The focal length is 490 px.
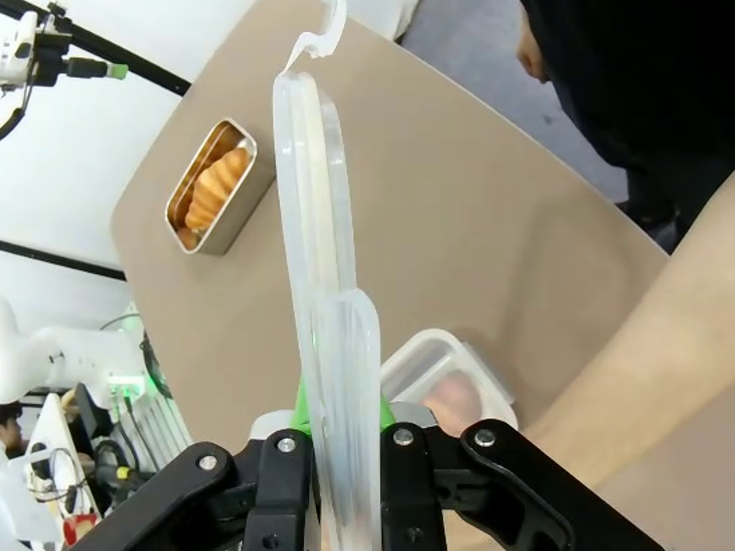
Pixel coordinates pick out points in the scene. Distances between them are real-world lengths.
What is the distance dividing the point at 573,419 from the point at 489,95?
1402 millimetres

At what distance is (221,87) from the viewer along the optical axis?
775 millimetres

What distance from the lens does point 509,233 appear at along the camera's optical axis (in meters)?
0.462

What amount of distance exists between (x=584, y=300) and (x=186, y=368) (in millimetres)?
556

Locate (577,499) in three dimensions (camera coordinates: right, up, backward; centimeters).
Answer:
(4.2, -4.4, -8.3)

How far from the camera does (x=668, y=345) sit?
0.742ft

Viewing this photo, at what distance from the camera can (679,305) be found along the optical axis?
8.87 inches

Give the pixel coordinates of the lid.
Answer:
[323, 253]

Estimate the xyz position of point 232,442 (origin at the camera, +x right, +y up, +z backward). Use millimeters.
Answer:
(-180, -224, -613)

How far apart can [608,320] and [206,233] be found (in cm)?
50.0

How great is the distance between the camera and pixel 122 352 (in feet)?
2.989

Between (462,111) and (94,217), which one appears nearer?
(462,111)

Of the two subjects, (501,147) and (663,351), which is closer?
(663,351)

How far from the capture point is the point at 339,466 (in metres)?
0.107

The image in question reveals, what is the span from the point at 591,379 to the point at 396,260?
0.294 metres

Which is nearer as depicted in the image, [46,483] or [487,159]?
[487,159]

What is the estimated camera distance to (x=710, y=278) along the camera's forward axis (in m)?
0.213

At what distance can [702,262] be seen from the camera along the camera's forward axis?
8.62 inches
